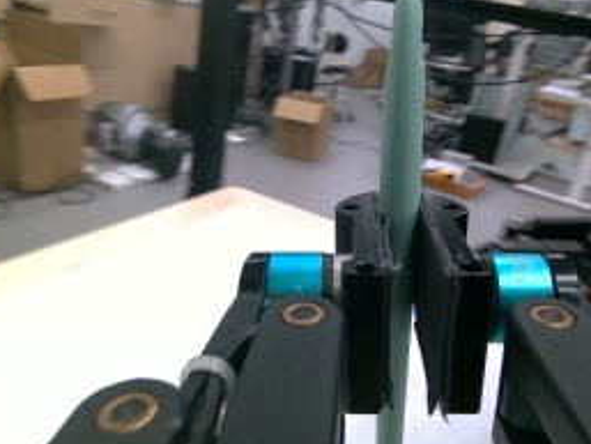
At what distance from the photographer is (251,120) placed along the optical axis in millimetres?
3534

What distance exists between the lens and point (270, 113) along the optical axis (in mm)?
3544

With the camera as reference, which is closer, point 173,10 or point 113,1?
point 113,1

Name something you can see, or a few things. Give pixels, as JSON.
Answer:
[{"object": "handle", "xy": [401, 83]}]

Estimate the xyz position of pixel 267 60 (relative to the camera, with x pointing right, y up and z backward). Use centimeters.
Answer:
(-19.3, 117.1, -362.4)

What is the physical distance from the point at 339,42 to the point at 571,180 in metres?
2.076

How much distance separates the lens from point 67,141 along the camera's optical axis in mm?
2108

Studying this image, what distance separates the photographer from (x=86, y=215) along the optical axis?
1.971 m

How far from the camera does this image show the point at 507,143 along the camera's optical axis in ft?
11.106

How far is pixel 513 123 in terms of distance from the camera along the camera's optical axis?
132.77 inches

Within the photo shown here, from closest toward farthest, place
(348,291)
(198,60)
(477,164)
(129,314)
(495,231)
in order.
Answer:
1. (348,291)
2. (129,314)
3. (198,60)
4. (495,231)
5. (477,164)

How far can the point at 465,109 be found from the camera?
11.330 ft

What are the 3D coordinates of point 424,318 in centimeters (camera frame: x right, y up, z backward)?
(2.4, -1.8, -9.2)

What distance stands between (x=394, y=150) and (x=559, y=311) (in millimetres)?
43

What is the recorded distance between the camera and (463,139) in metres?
3.380

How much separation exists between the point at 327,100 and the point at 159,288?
2.619 meters

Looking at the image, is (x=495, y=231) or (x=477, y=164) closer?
(x=495, y=231)

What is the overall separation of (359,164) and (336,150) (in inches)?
10.02
